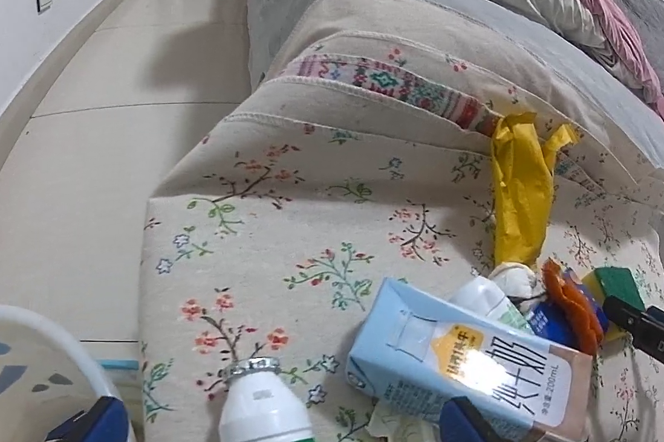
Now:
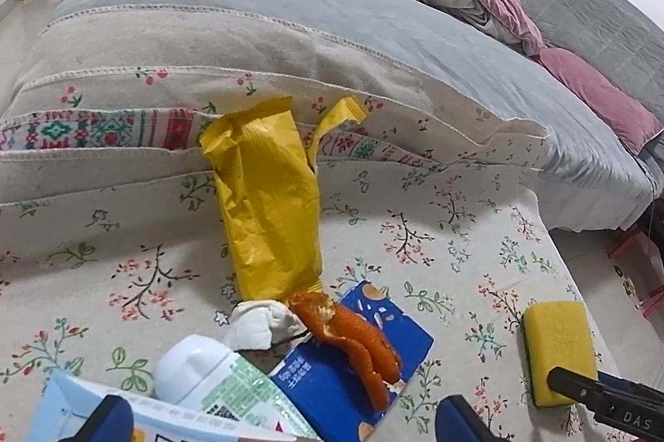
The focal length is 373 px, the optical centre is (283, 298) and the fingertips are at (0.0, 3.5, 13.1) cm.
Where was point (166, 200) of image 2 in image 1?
[442, 168]
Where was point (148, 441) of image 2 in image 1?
[486, 342]
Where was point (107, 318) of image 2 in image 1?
[389, 252]
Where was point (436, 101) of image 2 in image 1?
[612, 140]
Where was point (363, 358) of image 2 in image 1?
[584, 319]
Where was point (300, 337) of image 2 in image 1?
[540, 297]
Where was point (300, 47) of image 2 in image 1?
[541, 76]
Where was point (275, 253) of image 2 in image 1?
[521, 230]
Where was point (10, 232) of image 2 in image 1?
[308, 153]
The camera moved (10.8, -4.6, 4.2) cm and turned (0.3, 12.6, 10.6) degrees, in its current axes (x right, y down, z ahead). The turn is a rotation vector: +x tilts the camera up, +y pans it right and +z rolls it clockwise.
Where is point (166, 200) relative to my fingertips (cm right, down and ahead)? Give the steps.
Match in image 1: (442, 168)
Lens distortion: too large to triangulate
Depth by eye: about 20.5 cm
Right of the camera: about -6.8 cm
Down from the camera: about -5.7 cm
Offset = (right, down, depth) - fingertips = (-6.8, -5.7, 20.5) - (0.0, 3.5, 13.1) = (-6.8, -9.2, 7.4) cm
Is that point where the fingertips would close? no
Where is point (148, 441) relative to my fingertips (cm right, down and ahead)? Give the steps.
Match in image 1: (486, 342)
Lens distortion: too large to triangulate
Depth by eye: about 12.3 cm
Right of the camera: about -4.9 cm
Down from the camera: about 5.3 cm
Offset = (right, down, depth) - fingertips = (-4.9, 5.3, 12.3) - (0.0, 3.5, 13.1) = (-4.9, 1.8, -0.8) cm
Is that point where the fingertips would close? maybe
